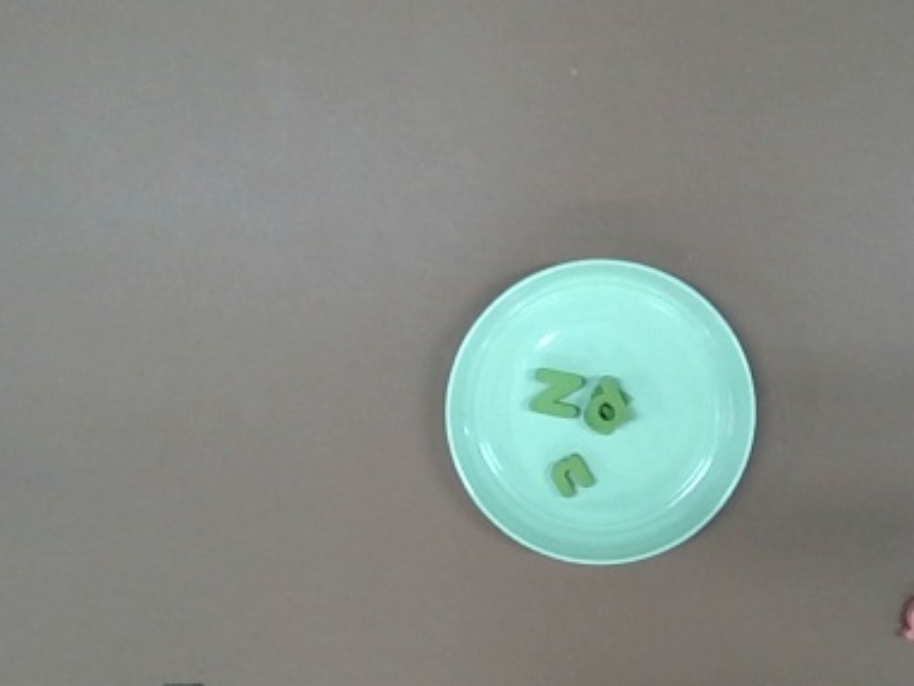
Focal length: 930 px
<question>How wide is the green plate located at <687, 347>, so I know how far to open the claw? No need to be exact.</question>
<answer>Best guess: 20 cm.</answer>
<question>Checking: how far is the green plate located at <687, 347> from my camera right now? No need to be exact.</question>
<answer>It's about 61 cm away.</answer>
